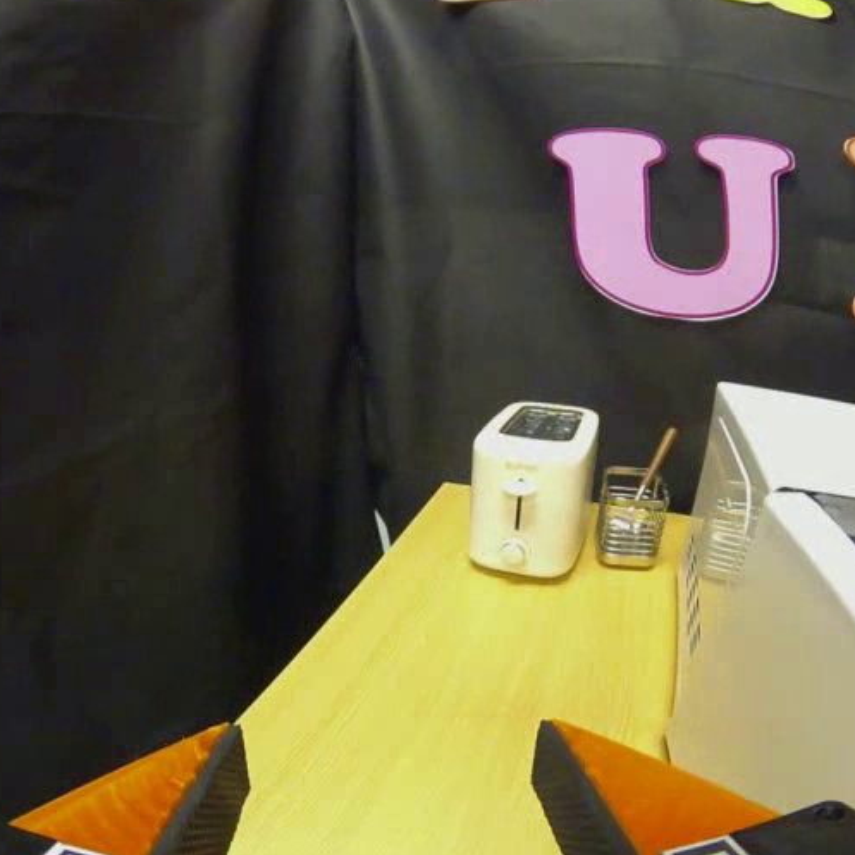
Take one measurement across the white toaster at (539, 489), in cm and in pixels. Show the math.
Real size ≈ 12.7 cm
Edges: (472, 486), (591, 493)
Size in the image = √((591 − 472)² + (493 − 486)²) = 119 px
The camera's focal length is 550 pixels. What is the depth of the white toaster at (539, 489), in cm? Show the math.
Distance from the camera = focal length × real size ÷ size in the image = 550 × 12.7 ÷ 119 = 58.7 cm
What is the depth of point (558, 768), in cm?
11.9
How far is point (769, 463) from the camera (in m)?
0.283
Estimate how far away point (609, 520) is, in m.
0.626
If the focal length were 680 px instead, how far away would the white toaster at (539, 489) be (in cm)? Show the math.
Distance from the camera = focal length × real size ÷ size in the image = 680 × 12.7 ÷ 119 = 72.6 cm
